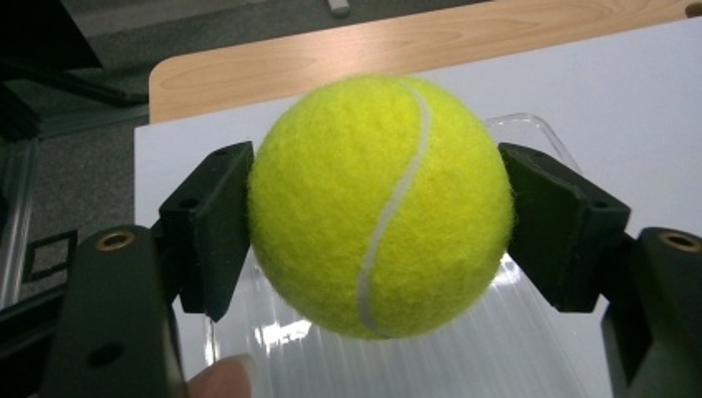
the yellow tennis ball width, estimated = 0.067 m
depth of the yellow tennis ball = 0.077 m
